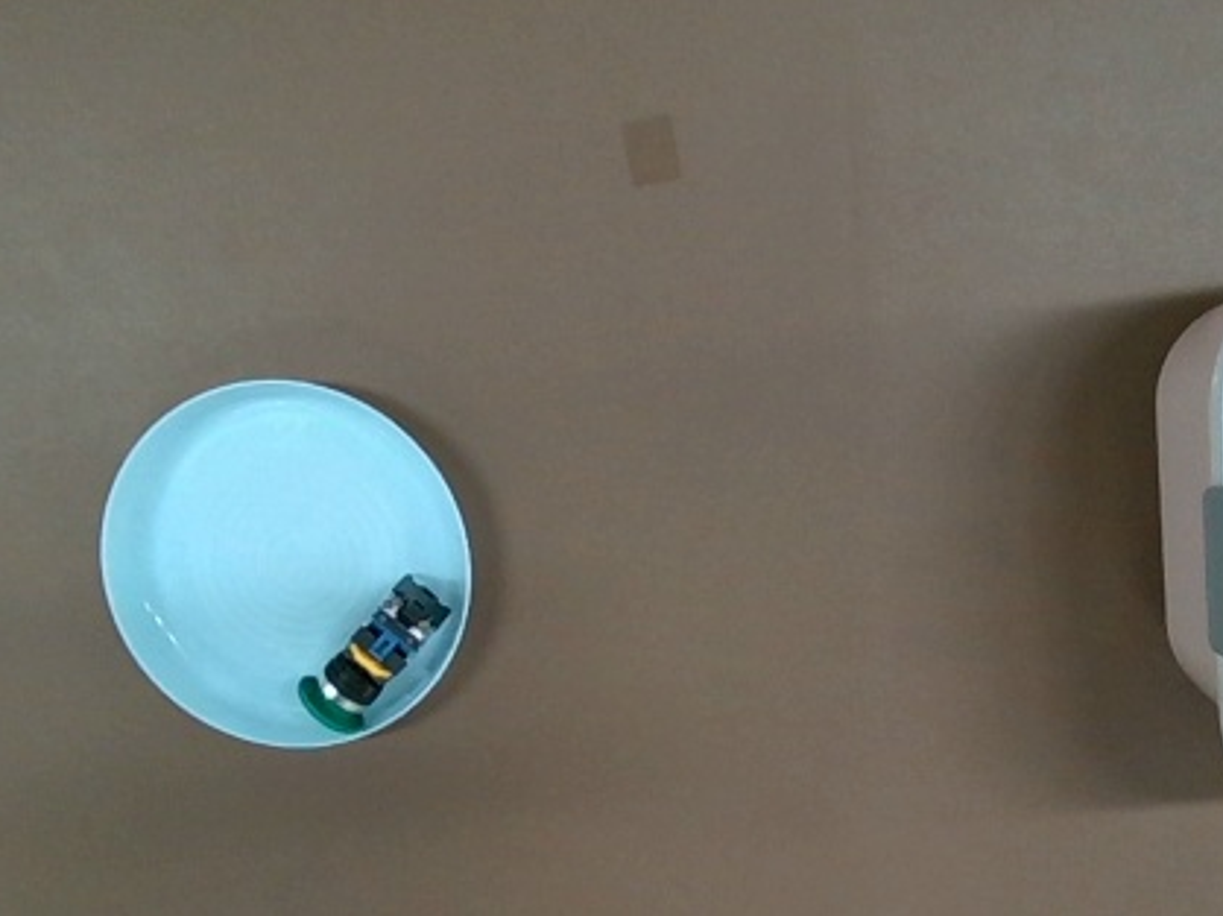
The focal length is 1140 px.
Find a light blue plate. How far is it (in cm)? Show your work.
Position in the image: (270, 510)
Edges: (150, 428), (419, 697)
Span in pixels = √((419 - 150)² + (697 - 428)²) = 380 px
Physical span ≈ 18.5 cm
Depth = focal length × physical span / span in pixels = 1140 × 18.5 / 380 = 55.5 cm
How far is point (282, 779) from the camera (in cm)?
59.8
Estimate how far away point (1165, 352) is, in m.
0.538
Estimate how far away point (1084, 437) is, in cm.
54.8
